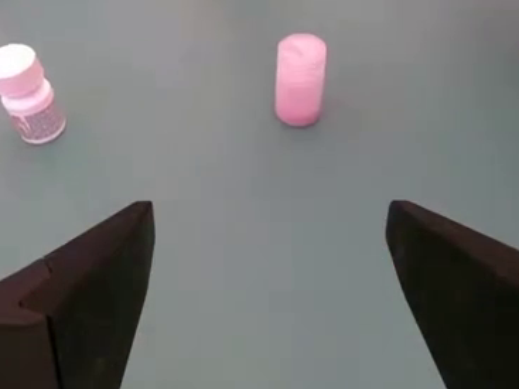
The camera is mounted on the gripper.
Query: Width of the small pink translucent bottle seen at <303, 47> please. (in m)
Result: 0.032 m
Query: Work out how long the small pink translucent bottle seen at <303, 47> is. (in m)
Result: 0.066 m
